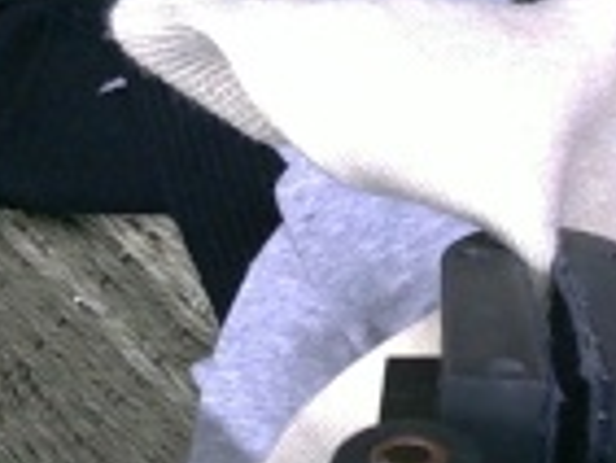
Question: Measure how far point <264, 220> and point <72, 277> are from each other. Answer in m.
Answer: 0.060

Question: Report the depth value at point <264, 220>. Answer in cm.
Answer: 25.6

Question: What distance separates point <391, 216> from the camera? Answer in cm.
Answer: 22.8

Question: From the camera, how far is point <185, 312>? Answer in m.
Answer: 0.270

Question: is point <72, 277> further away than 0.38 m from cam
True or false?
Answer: false

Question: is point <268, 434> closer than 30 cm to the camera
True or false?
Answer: true

